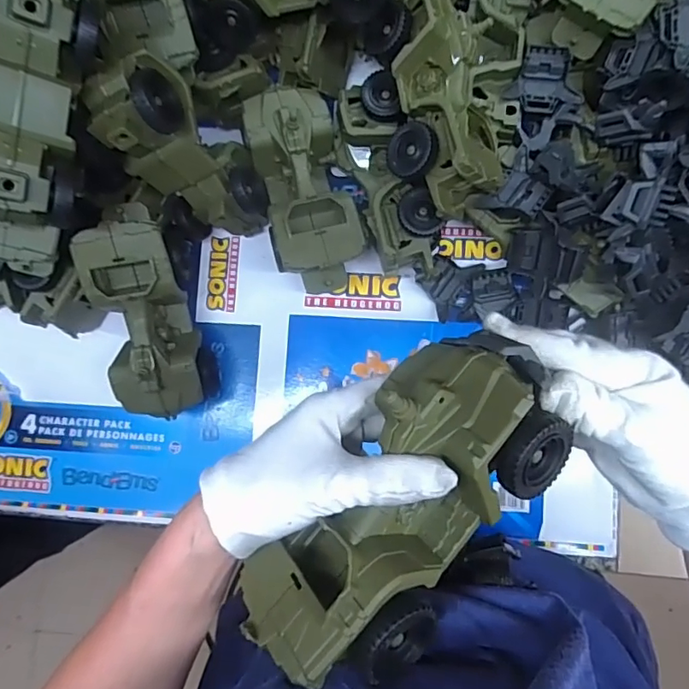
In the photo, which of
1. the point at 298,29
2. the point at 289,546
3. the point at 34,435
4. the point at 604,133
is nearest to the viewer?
the point at 289,546

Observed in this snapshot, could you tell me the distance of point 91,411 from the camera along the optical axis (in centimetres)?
53.9

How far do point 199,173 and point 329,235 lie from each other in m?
0.123

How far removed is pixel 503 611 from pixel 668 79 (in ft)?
1.391

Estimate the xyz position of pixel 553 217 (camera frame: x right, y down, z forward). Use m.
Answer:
(0.181, -0.110, 0.451)

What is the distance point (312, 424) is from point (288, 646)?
10.3 cm

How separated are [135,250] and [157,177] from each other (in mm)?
69

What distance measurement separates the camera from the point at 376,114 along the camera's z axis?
1.536 feet

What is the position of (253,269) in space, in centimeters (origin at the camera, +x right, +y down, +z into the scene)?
(-9.4, -7.7, 54.0)

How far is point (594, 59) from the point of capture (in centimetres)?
46.5

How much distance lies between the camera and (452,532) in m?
0.266

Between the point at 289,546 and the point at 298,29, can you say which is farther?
the point at 298,29

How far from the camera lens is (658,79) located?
423mm

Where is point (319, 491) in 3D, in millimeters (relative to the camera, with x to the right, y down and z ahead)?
(-12, 69, 242)

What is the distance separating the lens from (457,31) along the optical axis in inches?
17.03

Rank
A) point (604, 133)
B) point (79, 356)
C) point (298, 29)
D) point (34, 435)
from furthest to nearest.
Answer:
point (79, 356) → point (34, 435) → point (298, 29) → point (604, 133)

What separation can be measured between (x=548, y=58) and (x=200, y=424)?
47.4 centimetres

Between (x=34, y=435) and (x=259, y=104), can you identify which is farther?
(x=34, y=435)

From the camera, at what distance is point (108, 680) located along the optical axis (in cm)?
26.7

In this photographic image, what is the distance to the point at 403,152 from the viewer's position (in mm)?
430

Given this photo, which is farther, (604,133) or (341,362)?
(341,362)

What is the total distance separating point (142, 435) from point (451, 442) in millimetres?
392

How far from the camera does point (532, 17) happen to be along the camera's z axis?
495mm
